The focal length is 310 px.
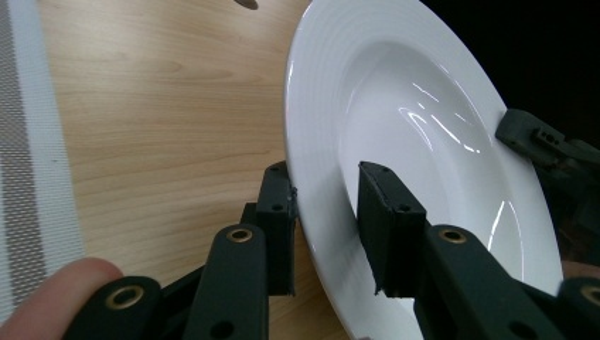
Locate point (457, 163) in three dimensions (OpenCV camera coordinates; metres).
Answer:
(0.103, -0.004, 0.197)

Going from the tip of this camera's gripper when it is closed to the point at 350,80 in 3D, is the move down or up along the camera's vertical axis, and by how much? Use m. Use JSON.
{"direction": "up", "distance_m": 0.048}

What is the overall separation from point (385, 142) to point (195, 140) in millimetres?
132

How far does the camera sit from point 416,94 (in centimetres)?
18.9

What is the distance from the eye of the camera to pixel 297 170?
8.9cm

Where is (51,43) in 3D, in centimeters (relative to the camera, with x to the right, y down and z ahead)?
(-16.1, -8.2, 19.8)

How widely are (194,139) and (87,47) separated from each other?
0.098 meters

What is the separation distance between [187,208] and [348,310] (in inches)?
5.15

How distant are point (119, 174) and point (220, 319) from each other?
15.7cm

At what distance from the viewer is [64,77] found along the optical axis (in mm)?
190

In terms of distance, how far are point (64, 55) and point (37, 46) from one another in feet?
0.045

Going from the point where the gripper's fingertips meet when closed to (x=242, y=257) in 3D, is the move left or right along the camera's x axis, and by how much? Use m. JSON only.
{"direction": "left", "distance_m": 0.022}

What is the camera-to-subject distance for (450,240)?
0.069 metres

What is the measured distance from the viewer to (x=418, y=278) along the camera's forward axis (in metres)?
0.075

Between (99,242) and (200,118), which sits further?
(200,118)

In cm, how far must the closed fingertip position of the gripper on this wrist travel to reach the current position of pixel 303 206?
2.7

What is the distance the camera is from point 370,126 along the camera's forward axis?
0.546 feet

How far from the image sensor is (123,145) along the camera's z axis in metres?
0.186

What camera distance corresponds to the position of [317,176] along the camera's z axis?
0.308ft

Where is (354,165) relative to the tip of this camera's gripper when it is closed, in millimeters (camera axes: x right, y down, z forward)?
(16, -9, 37)

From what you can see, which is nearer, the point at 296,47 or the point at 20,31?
the point at 296,47

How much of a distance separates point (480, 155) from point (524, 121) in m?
0.039

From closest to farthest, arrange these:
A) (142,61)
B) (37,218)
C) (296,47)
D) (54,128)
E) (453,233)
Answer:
(453,233) < (296,47) < (37,218) < (54,128) < (142,61)

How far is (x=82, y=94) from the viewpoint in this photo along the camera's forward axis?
0.624 feet

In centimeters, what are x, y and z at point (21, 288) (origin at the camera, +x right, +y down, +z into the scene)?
(-11.2, 4.8, 12.4)

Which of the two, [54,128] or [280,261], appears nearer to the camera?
[280,261]

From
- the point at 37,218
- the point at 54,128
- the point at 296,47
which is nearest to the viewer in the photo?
the point at 296,47
